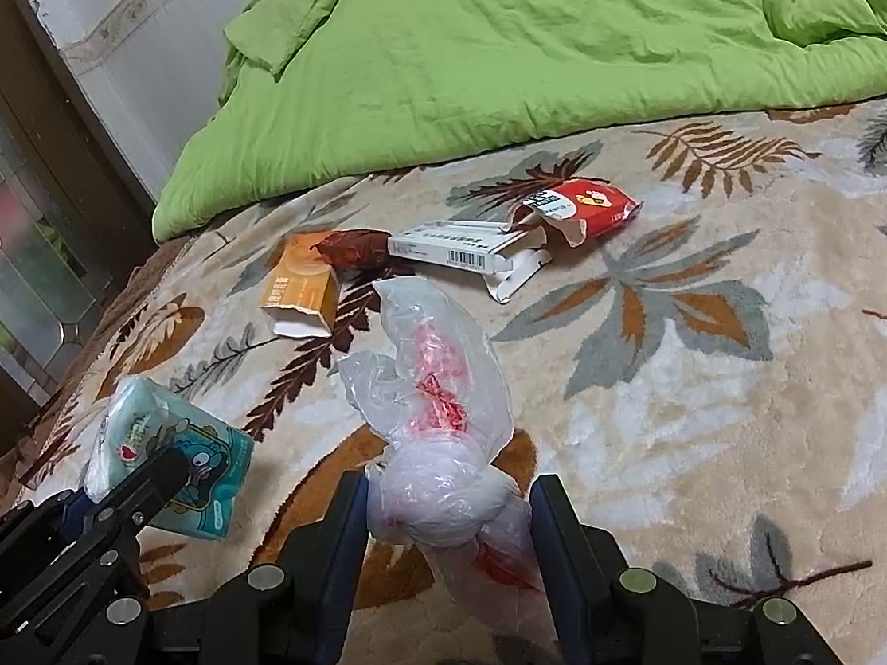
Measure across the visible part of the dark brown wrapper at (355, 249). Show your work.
True size ≈ 5.5 cm
Edge pixels: (318, 251), (388, 248)
Size in the image = √((388 − 318)² + (251 − 248)²) = 70 px
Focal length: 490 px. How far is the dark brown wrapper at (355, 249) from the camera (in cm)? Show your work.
Distance from the camera = focal length × true size ÷ size in the image = 490 × 5.5 ÷ 70 = 38.5 cm
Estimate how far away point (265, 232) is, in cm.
52.9
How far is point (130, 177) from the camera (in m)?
0.98
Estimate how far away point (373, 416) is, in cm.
13.1
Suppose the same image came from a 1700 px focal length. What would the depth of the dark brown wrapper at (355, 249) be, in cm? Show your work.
Distance from the camera = focal length × true size ÷ size in the image = 1700 × 5.5 ÷ 70 = 133.6 cm
